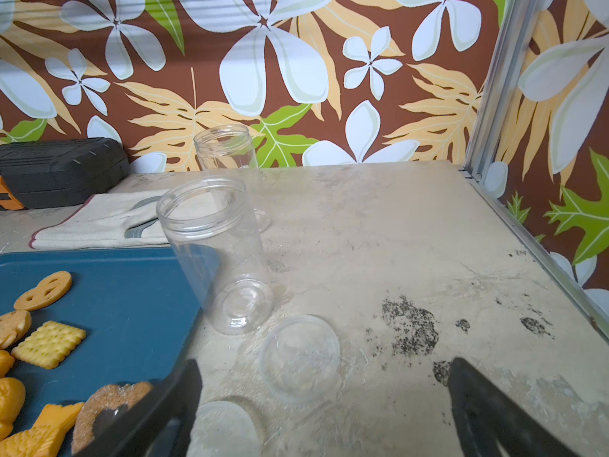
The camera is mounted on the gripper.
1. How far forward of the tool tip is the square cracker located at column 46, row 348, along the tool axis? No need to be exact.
Looks like 9 cm.
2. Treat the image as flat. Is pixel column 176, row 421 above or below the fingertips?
In the image, pixel column 176, row 421 is below the fingertips.
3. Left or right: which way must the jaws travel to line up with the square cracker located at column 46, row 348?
That's left.
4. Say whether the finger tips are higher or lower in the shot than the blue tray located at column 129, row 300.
In the shot, the finger tips appear lower than the blue tray located at column 129, row 300.
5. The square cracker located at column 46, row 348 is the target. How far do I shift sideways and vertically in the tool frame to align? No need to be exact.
You'd move 24 cm left and 9 cm down.
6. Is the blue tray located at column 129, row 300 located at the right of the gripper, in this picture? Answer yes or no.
No.
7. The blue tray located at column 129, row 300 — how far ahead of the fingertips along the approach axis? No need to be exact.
14 cm in the pointing direction.
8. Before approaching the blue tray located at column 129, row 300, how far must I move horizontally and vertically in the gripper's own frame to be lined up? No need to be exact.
Move 20 cm left and 9 cm down.
